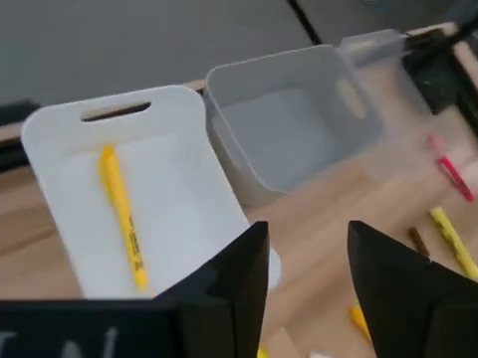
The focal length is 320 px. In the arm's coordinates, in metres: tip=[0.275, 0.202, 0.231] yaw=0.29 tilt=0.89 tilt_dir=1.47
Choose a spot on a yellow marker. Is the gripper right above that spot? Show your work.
Yellow marker: pixel (110, 165)
Going straight down, the gripper lands at: (185, 301)
Error right in the image ≈ -0.089 m
Error up in the image ≈ 0.113 m
Image right, in the arm's axes = (cos(yaw), sin(yaw)) = (cos(0.29), sin(0.29)) = (0.958, 0.286)
Image up, in the arm's axes = (-sin(yaw), cos(yaw)) = (-0.286, 0.958)
Move = error right · image right + error up · image up = -0.089 · (0.958, 0.286) + 0.113 · (-0.286, 0.958) = (-0.118, 0.083) m
Target = tip + move = (0.275, 0.202) + (-0.118, 0.083) = (0.157, 0.285) m
Distance to move = √((-0.118)² + 0.083²) = 0.144 m
Lined up (within 0.02 m)? 0.144 ≥ 0.02, so no
